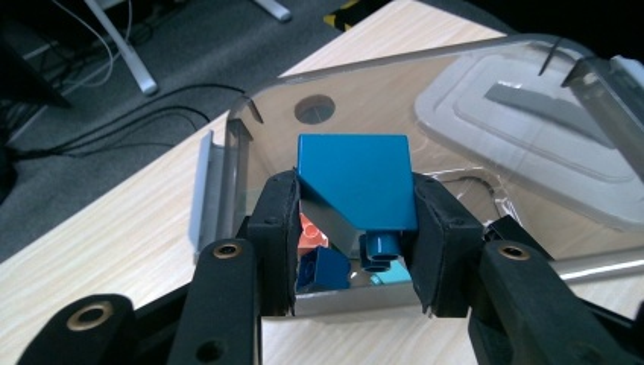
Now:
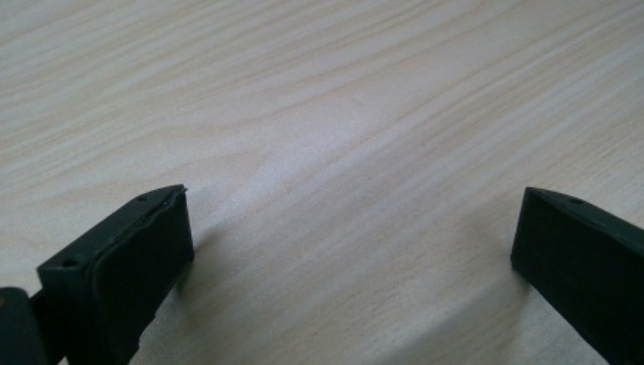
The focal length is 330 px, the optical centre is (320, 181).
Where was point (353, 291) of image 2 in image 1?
out of view
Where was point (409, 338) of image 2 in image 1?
out of view
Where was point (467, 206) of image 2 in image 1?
out of view
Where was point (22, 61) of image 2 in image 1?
out of view
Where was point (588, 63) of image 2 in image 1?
out of view
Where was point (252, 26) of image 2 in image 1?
out of view
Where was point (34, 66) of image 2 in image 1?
out of view
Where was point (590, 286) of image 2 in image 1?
on the gripper
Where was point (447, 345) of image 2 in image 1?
out of view
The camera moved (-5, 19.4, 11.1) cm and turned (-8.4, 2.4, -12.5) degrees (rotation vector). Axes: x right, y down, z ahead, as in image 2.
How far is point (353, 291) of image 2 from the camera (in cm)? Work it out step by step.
In image 1: out of view, so can't triangulate
Depth ≈ 9.2 cm
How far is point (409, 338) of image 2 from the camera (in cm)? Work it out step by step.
In image 1: out of view, so can't triangulate
Depth ≈ 8.6 cm
